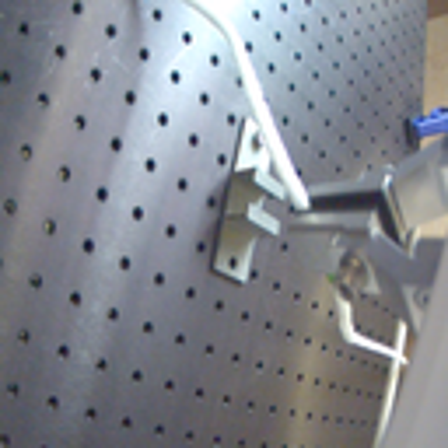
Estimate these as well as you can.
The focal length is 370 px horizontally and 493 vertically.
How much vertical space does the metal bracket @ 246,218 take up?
0.028 m
